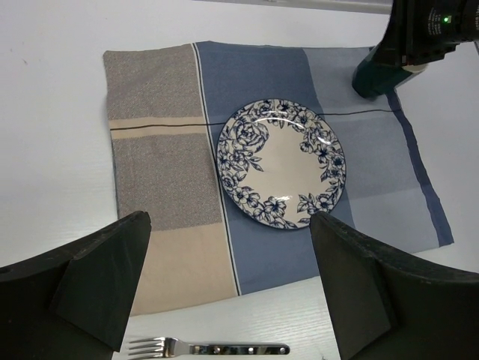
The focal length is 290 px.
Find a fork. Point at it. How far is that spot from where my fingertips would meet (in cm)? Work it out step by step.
Where the fingertips would meet: at (230, 216), depth: about 14.9 cm
Fork: at (160, 348), depth: about 37.0 cm
Ahead = object depth - fingertip depth = 37.0 - 14.9 = 22.1 cm
Right of the fingertips: about -9.8 cm
Down from the fingertips: about 19.3 cm
Straight-line distance = sqrt(ahead^2 + right^2 + down^2) = sqrt(22.1^2 + (-9.8)^2 + 19.3^2) = 30.9 cm
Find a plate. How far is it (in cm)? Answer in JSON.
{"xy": [281, 163], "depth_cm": 47.1}
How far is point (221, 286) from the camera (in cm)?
40.5
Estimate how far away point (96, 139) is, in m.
0.421
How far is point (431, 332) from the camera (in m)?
0.060
